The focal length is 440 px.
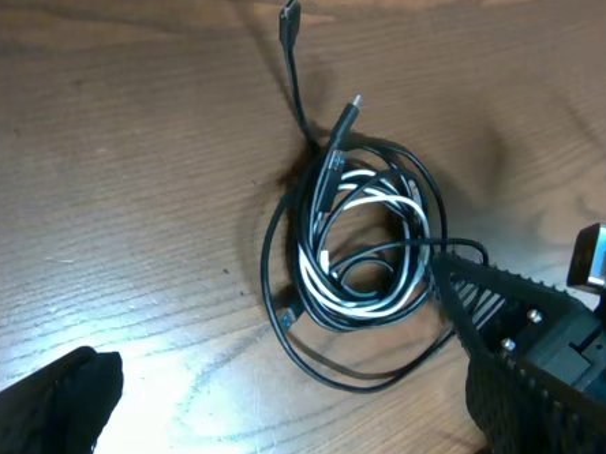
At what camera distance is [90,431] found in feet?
0.289

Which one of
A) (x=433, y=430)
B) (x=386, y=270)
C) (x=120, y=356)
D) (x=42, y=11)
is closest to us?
(x=42, y=11)

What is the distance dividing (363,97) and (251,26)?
0.290ft

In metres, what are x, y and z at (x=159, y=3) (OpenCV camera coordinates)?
(-0.079, -0.122, 0.239)

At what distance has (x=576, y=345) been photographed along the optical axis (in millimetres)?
223

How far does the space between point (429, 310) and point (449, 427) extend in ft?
0.356

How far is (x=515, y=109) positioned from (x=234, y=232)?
26.5cm

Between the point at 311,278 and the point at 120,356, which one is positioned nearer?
the point at 120,356

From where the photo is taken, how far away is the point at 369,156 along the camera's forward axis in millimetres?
309

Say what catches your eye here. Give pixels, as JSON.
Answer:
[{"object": "white cord", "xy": [377, 195]}]

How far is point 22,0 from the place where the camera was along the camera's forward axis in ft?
0.691

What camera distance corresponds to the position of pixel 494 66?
357mm

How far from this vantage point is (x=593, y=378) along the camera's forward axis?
221 millimetres

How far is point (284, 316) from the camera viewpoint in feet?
0.946

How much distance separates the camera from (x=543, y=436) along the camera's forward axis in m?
0.077

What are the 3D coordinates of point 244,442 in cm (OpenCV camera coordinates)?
(-3.8, 14.0, 28.7)

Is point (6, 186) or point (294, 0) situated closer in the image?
point (6, 186)

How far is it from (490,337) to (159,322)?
0.186 metres
